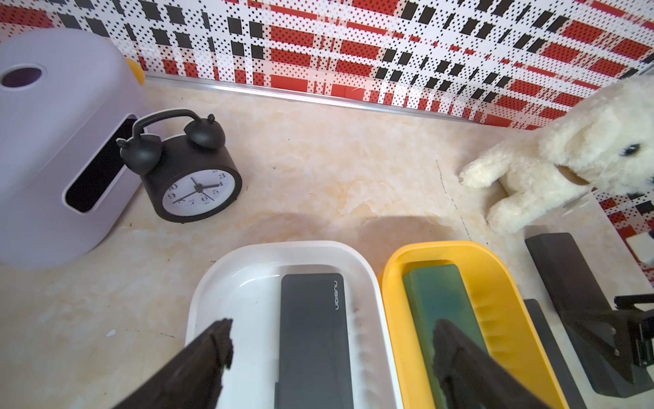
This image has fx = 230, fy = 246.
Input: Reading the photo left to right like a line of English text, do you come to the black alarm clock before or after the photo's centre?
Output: before
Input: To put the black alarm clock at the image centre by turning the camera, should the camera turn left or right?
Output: left
